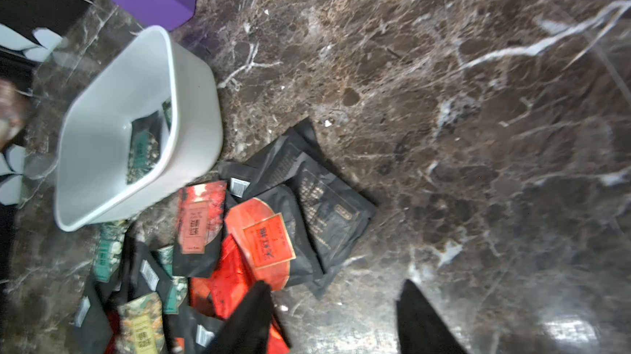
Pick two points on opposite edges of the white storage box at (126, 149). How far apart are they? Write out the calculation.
Actual size ≈ 24.8 cm
Opposite edges: (56, 221), (208, 67)
Size in pixels = √((208 − 56)² + (221 − 67)²) = 216 px
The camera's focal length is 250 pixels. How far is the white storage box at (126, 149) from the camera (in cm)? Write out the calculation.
Depth = focal length × actual size ÷ size in pixels = 250 × 24.8 ÷ 216 = 28.7 cm
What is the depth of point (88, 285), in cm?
32.2
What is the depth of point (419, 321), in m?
0.069
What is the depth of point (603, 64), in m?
0.145
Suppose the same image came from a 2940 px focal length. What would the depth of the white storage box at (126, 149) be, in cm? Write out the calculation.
Depth = focal length × actual size ÷ size in pixels = 2940 × 24.8 ÷ 216 = 337.6 cm
